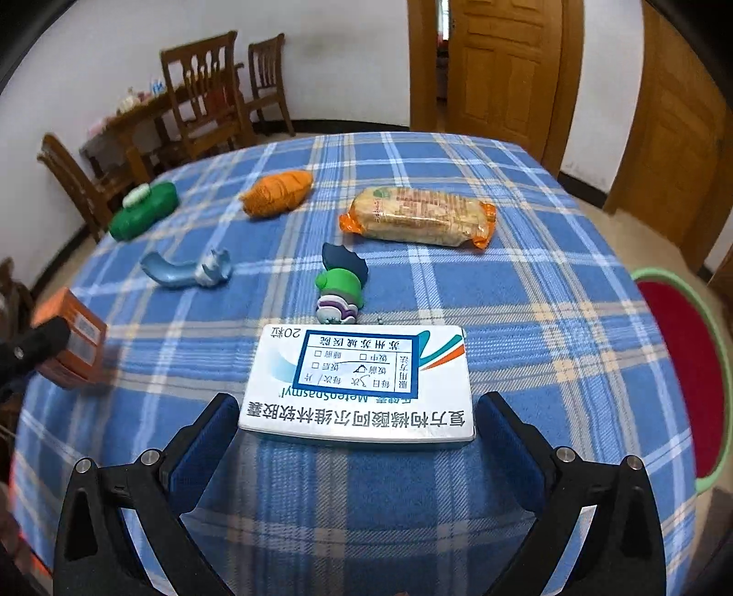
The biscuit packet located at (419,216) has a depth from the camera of 16.2 cm.
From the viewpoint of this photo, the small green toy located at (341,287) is 13.4 cm away.
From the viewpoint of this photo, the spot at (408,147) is 28.1 cm away.
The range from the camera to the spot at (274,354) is 11.3 cm.
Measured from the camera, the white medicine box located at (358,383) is 10.3 cm away.
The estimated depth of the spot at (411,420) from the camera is 9.3 cm.
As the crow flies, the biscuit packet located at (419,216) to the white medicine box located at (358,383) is 11.0 cm.
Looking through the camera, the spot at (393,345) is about 11.2 cm away.
